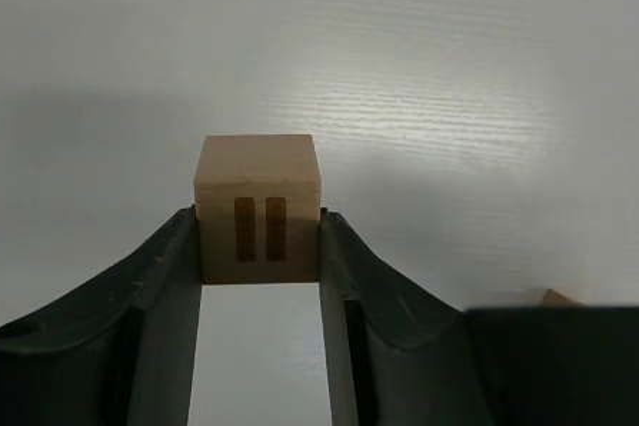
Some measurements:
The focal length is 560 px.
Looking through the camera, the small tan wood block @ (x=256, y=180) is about 13.3 cm away.
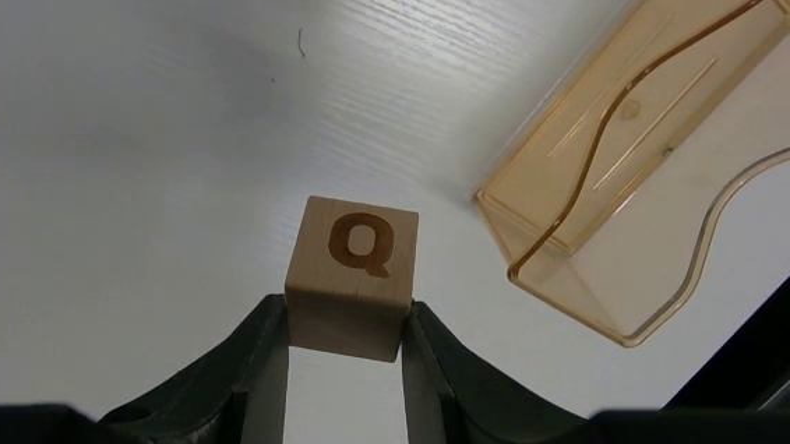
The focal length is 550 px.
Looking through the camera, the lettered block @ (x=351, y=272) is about 13.5 cm away.
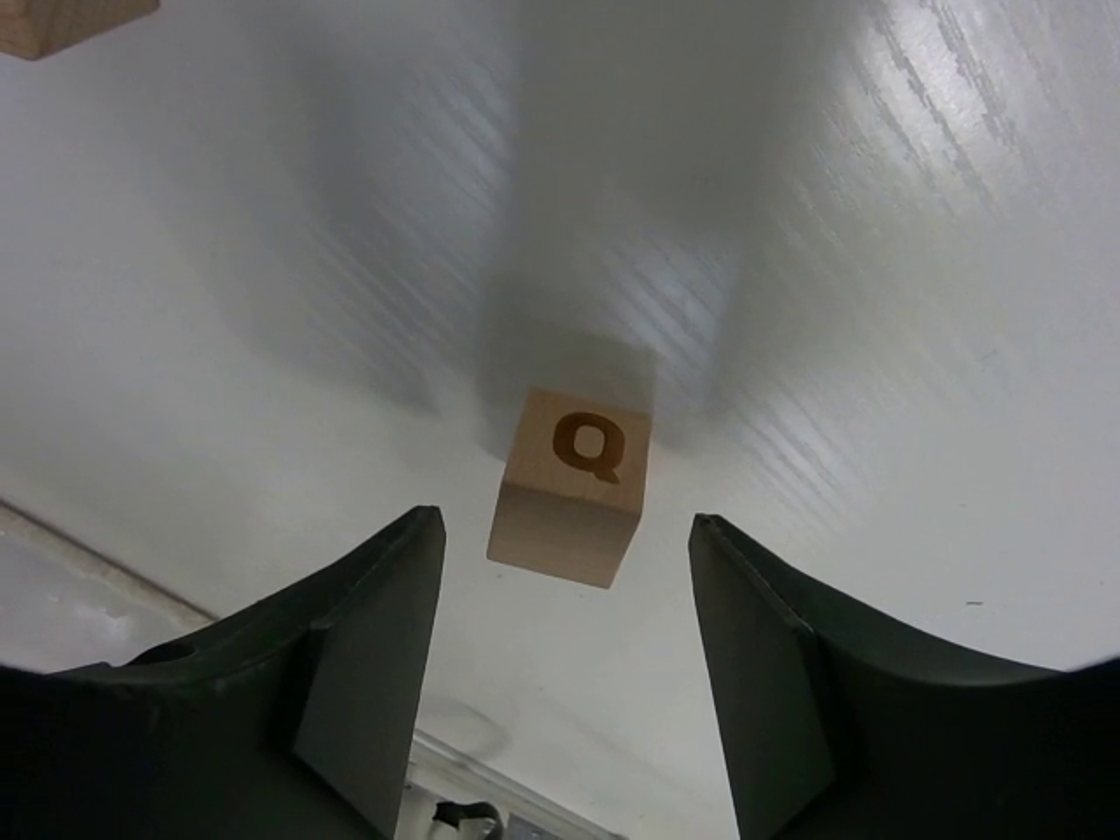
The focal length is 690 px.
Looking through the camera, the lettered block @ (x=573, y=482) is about 14.4 cm away.
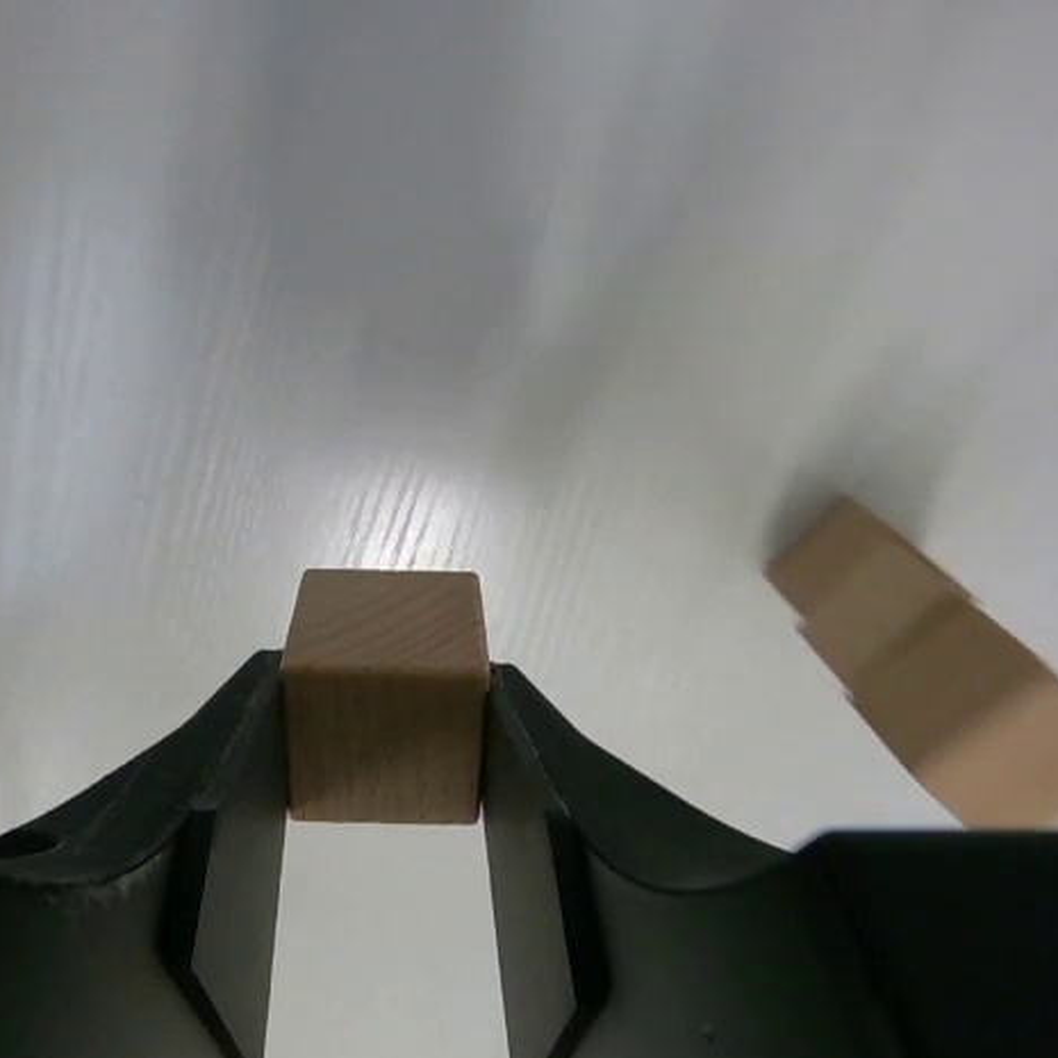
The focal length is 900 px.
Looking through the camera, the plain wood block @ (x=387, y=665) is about 12.8 cm away.
